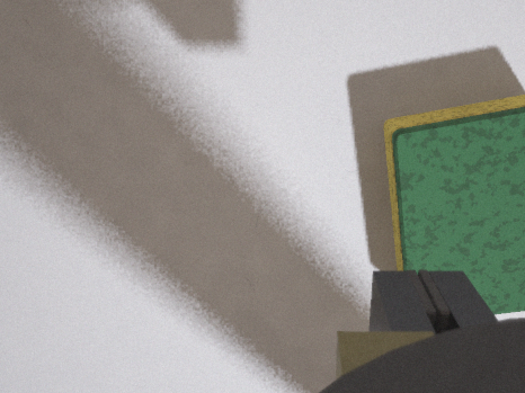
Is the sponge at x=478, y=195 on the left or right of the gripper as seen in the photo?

right

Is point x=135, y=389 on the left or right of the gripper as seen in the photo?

left

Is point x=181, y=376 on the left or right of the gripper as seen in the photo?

left

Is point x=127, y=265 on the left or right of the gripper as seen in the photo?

left

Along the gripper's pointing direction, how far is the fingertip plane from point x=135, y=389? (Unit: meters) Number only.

0.101

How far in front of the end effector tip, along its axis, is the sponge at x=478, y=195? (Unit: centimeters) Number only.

6.6

